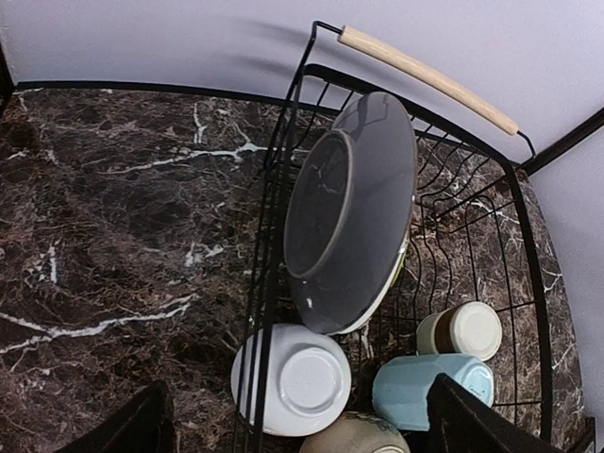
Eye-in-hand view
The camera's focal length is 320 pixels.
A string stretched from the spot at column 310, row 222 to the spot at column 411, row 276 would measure 23 cm.
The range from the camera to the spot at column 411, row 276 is 42 cm.
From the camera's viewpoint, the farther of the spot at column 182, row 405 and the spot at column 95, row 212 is the spot at column 95, row 212.
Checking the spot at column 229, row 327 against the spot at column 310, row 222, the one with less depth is the spot at column 310, row 222.
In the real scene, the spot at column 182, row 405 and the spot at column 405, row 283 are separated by 31 cm, point to point.
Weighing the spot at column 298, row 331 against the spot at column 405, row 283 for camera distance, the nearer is the spot at column 298, row 331.
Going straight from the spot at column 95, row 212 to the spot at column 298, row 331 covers 24 cm.
